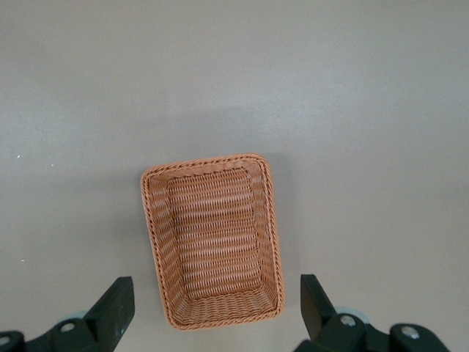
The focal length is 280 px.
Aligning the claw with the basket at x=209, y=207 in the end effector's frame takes 4 centimeters to the left and 5 centimeters down.
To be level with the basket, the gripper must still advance 42 centimeters.
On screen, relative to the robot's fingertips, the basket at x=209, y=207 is higher.
